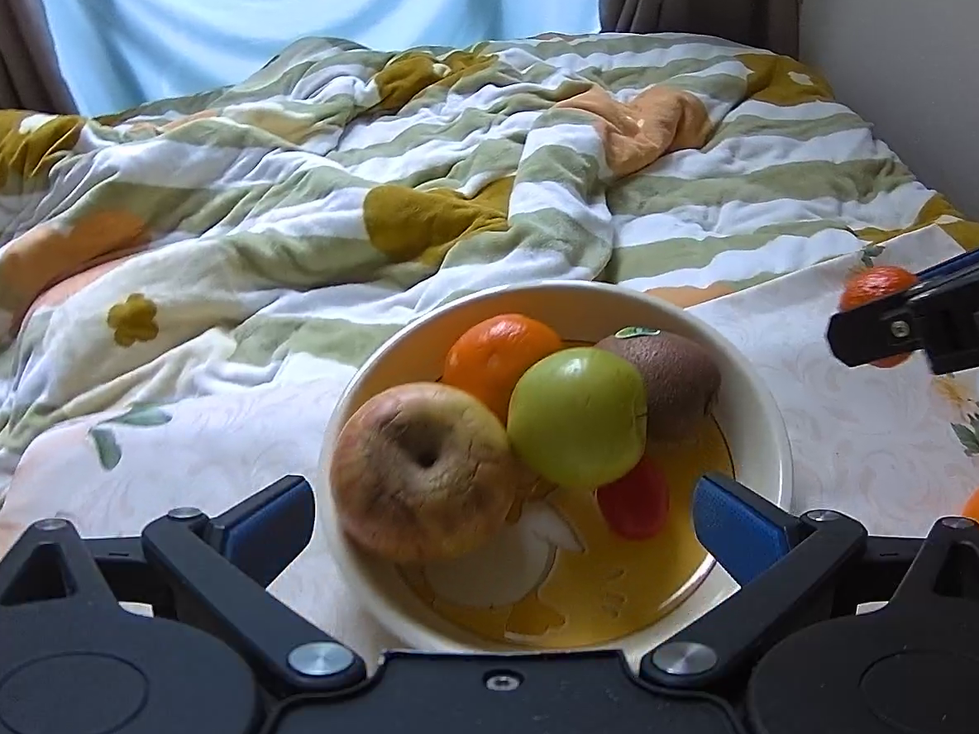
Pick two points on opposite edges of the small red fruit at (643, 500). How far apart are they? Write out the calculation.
Physical span ≈ 2.8 cm
Opposite edges: (609, 526), (666, 484)
Span in pixels = sqrt((666 - 609)^2 + (526 - 484)^2) = 71 px
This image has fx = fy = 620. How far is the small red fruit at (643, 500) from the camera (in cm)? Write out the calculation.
Distance from the camera = focal length * physical span / span in pixels = 620 * 2.8 / 71 = 24.5 cm
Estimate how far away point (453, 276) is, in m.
0.567
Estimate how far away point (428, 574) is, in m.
0.235
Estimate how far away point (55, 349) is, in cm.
57.0
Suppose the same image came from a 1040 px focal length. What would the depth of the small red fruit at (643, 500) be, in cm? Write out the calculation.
Distance from the camera = focal length * physical span / span in pixels = 1040 * 2.8 / 71 = 41.0 cm
